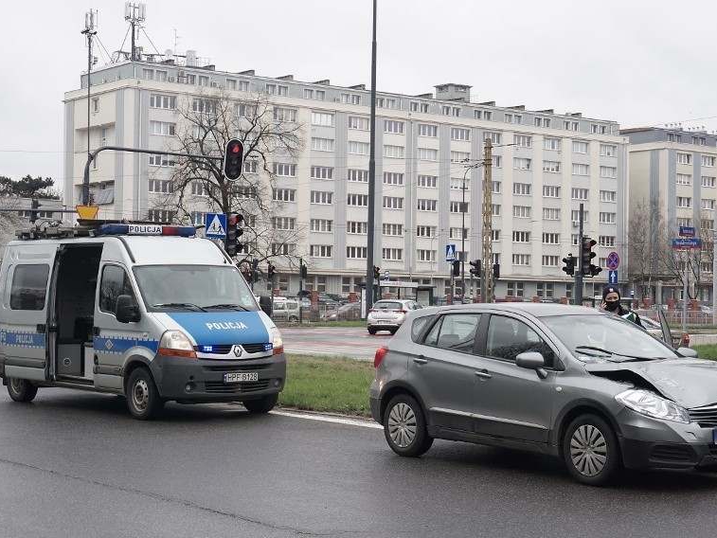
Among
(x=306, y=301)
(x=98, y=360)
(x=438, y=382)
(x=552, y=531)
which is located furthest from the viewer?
(x=306, y=301)

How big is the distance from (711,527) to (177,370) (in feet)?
26.7

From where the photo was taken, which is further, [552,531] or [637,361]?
[637,361]

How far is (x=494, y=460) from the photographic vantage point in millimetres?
11363

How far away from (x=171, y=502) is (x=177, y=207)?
50760 millimetres

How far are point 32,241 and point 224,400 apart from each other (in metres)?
4.85

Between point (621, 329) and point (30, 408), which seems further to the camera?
point (30, 408)

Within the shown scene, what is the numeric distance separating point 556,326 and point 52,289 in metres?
9.03

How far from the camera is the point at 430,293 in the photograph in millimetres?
76959

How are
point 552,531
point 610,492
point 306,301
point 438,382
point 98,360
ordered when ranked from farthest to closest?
1. point 306,301
2. point 98,360
3. point 438,382
4. point 610,492
5. point 552,531

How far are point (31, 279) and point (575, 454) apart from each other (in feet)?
33.8

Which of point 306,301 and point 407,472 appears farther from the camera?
point 306,301

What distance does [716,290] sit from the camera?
2645 inches

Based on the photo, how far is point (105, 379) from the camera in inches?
623

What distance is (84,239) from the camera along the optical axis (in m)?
16.9

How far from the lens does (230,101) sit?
261 feet

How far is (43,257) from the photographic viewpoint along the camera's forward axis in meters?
17.4

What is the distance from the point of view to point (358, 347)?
37377mm

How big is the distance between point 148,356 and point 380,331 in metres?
36.6

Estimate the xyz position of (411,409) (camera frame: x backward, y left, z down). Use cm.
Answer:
(-1154, -52, 139)

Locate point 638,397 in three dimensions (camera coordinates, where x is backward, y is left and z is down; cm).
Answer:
(-943, -227, 104)

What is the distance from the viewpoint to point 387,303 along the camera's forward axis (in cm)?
5018

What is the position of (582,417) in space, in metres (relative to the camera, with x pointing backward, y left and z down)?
(-9.74, -1.87, 1.24)
